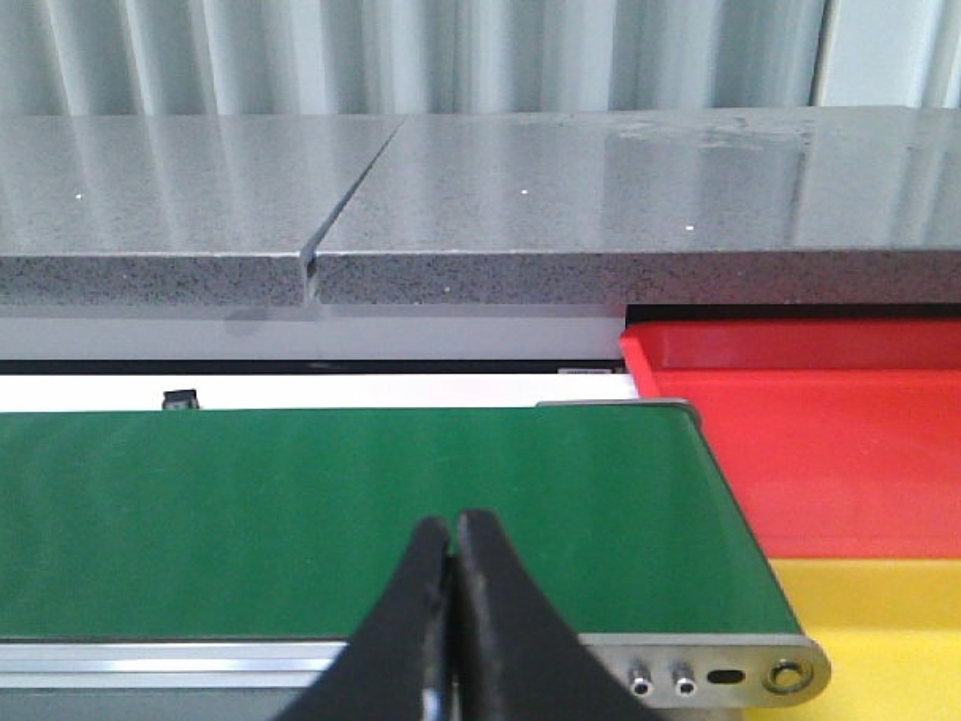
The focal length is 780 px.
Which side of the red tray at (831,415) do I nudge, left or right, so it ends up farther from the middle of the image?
Left.
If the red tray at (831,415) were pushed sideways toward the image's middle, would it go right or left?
Left.
